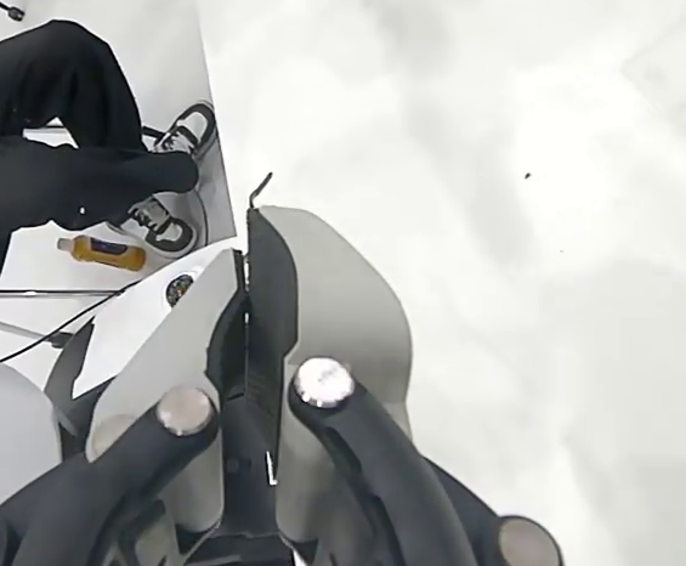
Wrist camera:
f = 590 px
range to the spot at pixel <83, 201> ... 83.4 cm.
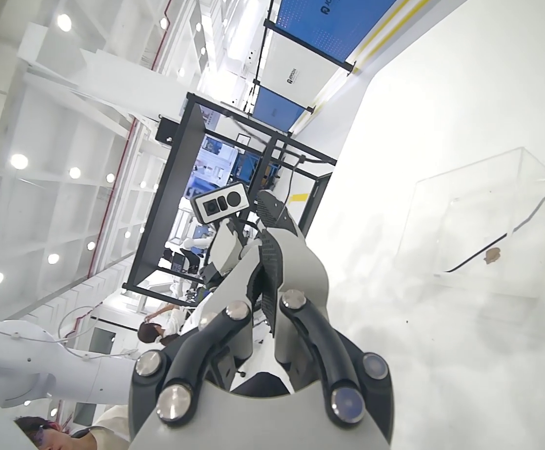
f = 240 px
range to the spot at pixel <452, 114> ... 28.1 cm.
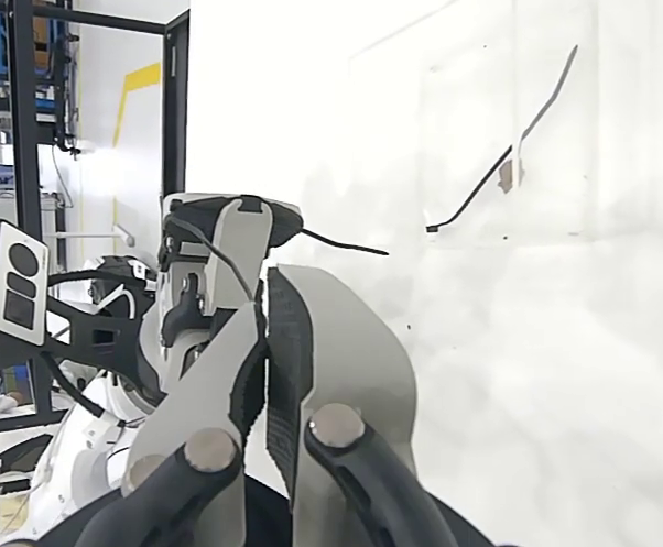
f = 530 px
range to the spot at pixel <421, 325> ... 28.8 cm.
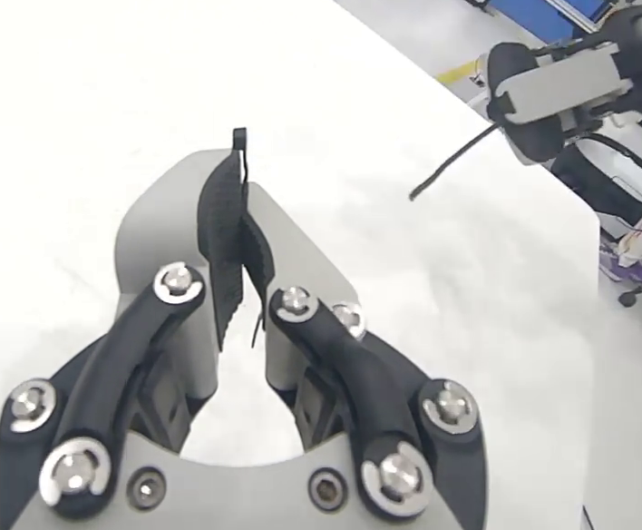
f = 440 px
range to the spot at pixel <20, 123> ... 21.6 cm.
